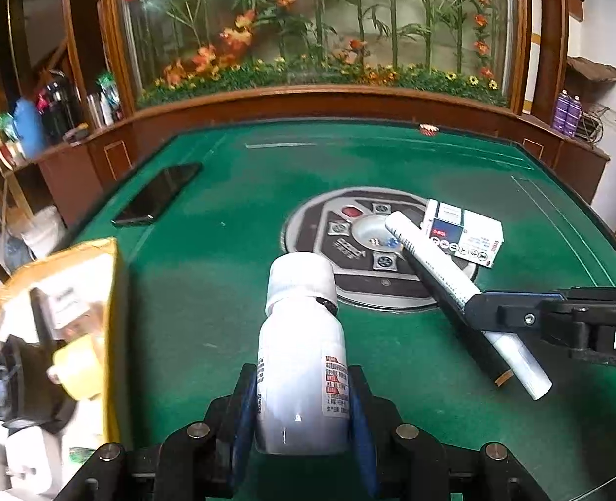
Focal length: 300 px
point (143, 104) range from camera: 46.7 in.
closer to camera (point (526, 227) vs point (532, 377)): Point (532, 377).
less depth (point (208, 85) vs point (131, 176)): Point (131, 176).
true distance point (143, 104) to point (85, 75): 15.6 in.
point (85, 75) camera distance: 39.8 in.
